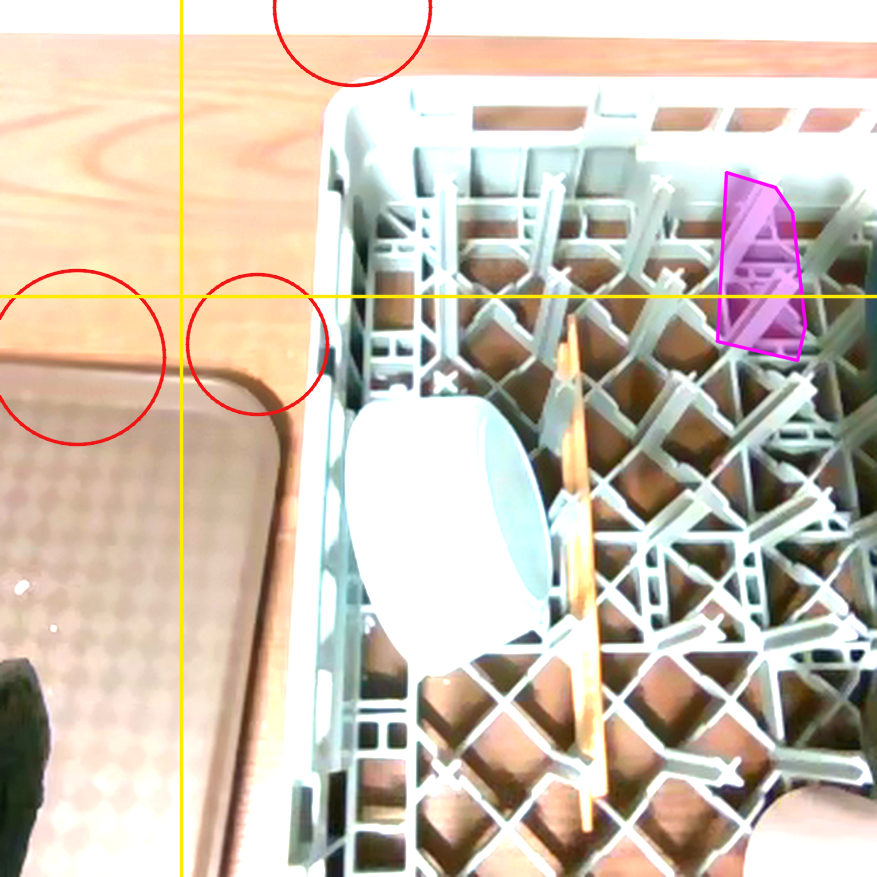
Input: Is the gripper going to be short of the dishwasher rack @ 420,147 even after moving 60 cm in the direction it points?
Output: no
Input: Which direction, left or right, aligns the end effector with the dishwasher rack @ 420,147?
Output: left
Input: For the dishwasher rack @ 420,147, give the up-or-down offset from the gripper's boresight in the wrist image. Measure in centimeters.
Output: 3.4 cm up
